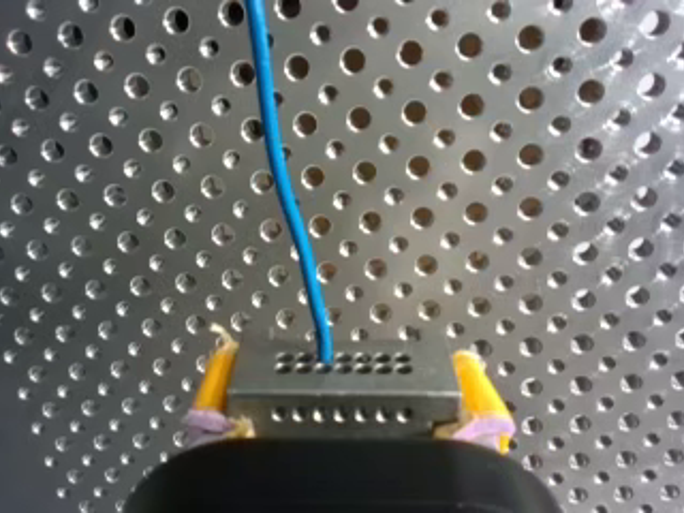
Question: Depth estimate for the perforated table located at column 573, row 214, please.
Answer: Approximately 24 centimeters

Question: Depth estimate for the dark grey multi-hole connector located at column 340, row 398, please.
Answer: Approximately 13 centimeters

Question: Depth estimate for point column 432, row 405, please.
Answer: Approximately 13 centimeters

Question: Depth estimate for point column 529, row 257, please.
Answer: Approximately 26 centimeters

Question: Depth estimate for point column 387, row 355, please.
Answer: Approximately 14 centimeters

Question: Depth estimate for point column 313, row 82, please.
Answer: Approximately 23 centimeters

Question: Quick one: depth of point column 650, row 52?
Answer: Approximately 22 centimeters

